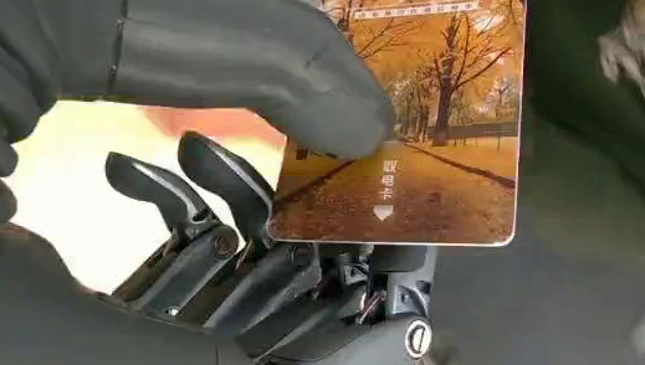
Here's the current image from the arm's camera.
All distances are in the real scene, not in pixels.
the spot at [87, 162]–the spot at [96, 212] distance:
0.048 metres
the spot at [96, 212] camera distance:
0.483 metres
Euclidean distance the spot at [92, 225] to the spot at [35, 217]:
0.043 metres
